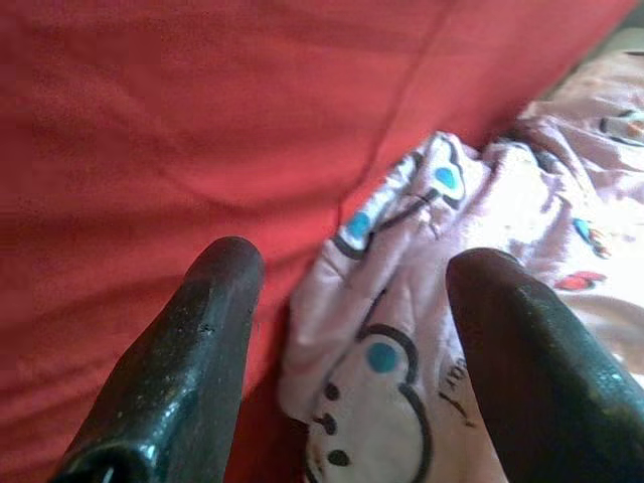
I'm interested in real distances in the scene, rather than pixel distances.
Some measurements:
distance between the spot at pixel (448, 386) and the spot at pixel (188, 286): 31.1 centimeters.
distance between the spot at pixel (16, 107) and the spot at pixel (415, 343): 32.2 centimeters.
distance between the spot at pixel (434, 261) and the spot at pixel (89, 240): 29.4 centimeters.
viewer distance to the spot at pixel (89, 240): 10.5 centimeters.
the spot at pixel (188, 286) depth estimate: 7.7 centimeters.
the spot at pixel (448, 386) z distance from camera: 33.5 centimeters.
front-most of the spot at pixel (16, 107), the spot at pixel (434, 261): The spot at pixel (16, 107).
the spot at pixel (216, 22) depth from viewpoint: 9.0 centimeters.
